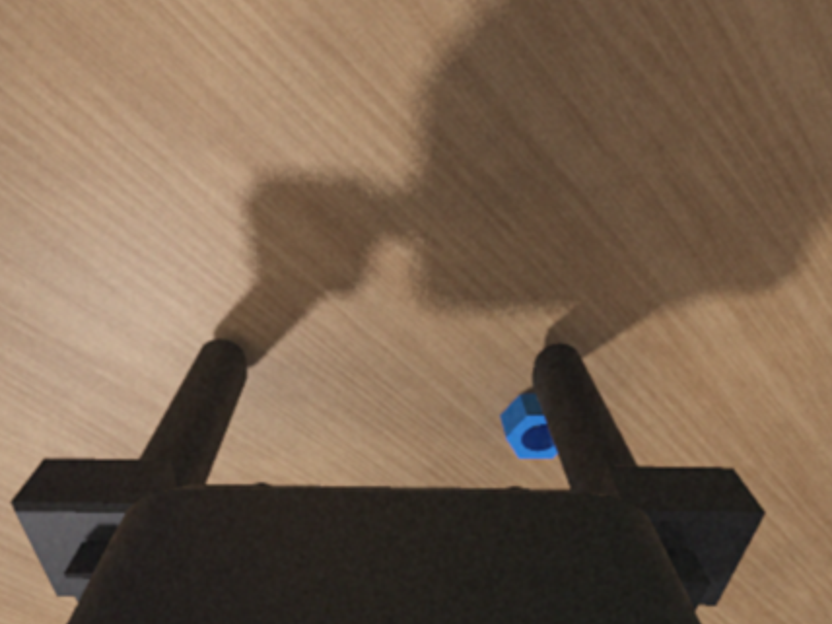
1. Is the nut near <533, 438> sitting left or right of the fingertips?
Right
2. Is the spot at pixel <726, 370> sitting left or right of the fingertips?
Right
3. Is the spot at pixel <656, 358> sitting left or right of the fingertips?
Right
